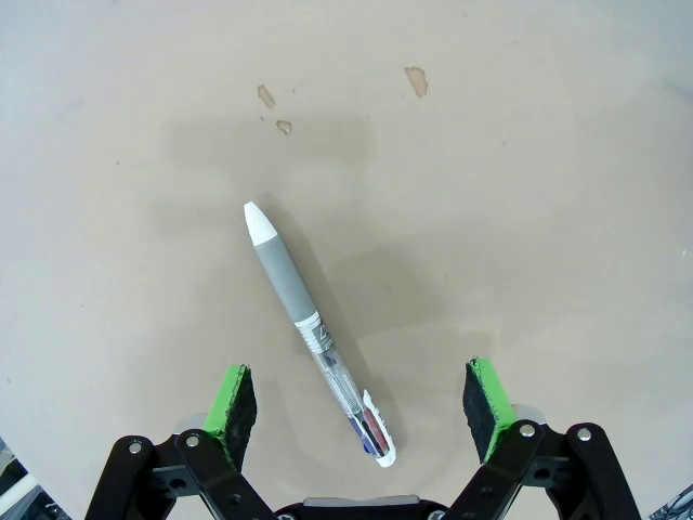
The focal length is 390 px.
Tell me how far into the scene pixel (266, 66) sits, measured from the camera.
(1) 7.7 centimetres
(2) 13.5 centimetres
2
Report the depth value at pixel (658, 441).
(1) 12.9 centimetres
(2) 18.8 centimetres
2
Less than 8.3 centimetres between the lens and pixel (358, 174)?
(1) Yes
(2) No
2
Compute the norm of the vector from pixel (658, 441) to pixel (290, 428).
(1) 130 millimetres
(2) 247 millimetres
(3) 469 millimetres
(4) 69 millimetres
2
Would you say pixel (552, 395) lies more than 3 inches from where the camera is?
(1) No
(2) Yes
2
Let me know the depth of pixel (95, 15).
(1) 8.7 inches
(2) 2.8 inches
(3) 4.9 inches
3
